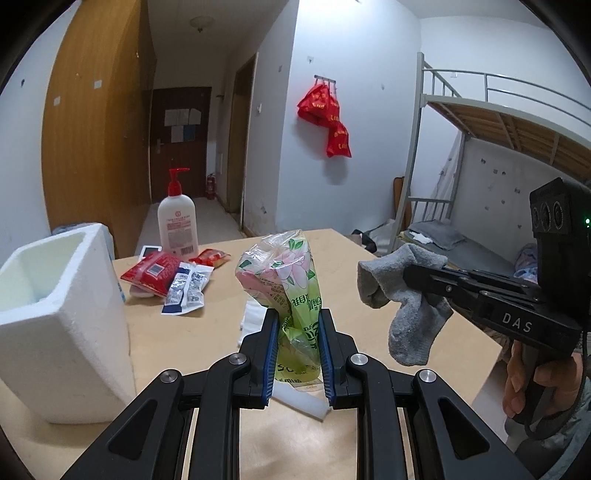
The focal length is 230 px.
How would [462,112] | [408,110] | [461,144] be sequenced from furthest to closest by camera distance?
1. [408,110]
2. [461,144]
3. [462,112]

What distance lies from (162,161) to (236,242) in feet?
12.18

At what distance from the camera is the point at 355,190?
6.614ft

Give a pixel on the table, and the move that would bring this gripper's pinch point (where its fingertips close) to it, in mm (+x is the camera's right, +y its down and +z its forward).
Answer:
(375, 338), offset (121, 90, 187)

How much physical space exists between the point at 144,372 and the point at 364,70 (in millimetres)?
2325

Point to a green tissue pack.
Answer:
[284, 281]

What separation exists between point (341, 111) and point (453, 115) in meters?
0.92

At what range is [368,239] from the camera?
1.93m

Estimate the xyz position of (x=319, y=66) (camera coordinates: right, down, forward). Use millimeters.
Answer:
(173, -1469, 1286)

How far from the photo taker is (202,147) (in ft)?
11.14

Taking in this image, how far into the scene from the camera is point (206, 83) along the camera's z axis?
2829 mm

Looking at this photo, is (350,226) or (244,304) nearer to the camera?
(244,304)

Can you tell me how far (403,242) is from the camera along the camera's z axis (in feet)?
4.94

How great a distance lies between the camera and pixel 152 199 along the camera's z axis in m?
3.35

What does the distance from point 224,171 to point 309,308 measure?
336.1 cm

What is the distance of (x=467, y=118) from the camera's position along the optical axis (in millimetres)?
1101

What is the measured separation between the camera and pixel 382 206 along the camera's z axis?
90.57 inches

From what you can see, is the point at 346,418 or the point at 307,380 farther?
the point at 346,418

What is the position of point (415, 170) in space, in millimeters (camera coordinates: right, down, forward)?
(1304, -952, 2122)
